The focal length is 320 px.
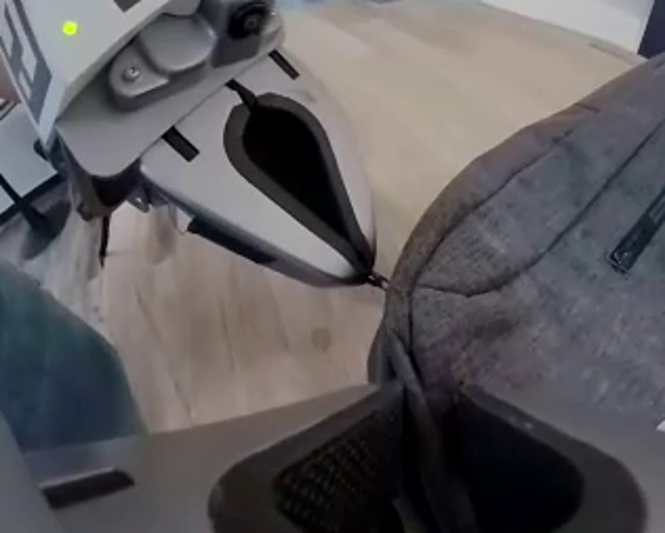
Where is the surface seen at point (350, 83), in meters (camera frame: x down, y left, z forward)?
(-0.224, -0.012, 0.360)

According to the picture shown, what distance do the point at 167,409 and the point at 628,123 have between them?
13.05 inches

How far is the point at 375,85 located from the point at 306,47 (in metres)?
0.217

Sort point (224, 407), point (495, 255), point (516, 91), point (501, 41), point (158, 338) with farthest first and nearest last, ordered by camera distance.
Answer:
1. point (501, 41)
2. point (516, 91)
3. point (158, 338)
4. point (224, 407)
5. point (495, 255)

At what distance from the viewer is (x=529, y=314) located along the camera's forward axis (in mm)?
127

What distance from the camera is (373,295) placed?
0.187 metres

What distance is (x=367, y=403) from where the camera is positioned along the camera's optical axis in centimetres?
9.6

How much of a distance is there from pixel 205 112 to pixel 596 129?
21.5cm

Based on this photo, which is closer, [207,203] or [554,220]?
[207,203]

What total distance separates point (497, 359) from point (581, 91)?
36.4 cm

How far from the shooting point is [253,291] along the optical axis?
0.210 meters

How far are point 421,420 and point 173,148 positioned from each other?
128 mm

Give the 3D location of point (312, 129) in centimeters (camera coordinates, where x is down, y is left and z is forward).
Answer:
(-6.0, 1.1, 13.7)

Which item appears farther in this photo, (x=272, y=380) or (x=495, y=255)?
(x=272, y=380)

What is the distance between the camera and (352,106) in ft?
1.061

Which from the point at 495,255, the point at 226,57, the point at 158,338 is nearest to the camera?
the point at 226,57

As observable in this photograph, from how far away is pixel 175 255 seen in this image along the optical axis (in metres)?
0.247

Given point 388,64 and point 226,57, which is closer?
point 226,57

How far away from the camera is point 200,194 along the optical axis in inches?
4.42

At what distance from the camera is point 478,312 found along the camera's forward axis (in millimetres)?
129

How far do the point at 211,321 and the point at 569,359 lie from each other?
0.200 metres

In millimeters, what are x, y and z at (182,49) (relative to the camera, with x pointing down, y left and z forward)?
(-69, 55, 95)

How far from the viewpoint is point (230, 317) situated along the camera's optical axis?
0.668ft
